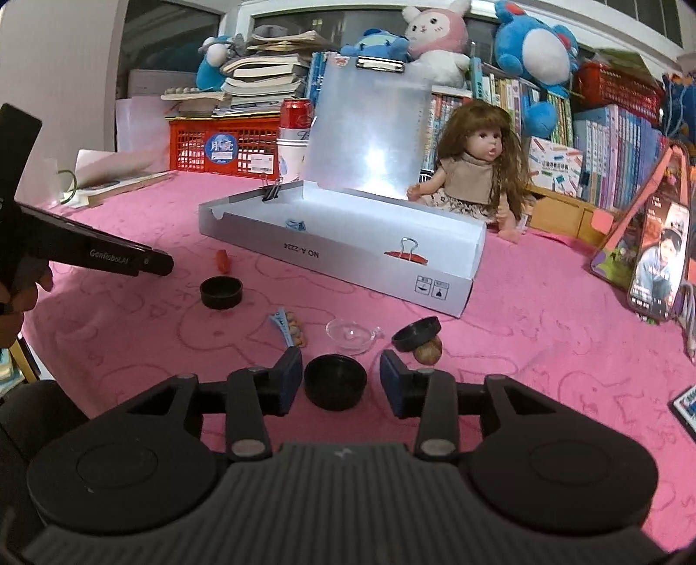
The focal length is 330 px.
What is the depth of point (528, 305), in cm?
28.7
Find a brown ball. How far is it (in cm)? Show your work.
Position in the image: (429, 353)
Opposite edges: (417, 361), (442, 345)
Apparent size = √((442 - 417)² + (361 - 345)²) = 30 px
Actual size ≈ 1.9 cm
Distance from the camera = focal length · actual size / apparent size = 330 · 1.9 / 30 = 20.9 cm
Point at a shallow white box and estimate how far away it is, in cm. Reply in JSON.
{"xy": [351, 226], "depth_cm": 42.2}
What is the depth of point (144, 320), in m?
0.203
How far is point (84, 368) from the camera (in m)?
0.150
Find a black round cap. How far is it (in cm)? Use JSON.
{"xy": [221, 293], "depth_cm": 24.1}
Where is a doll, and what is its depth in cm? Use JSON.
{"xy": [482, 163], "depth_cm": 49.6}
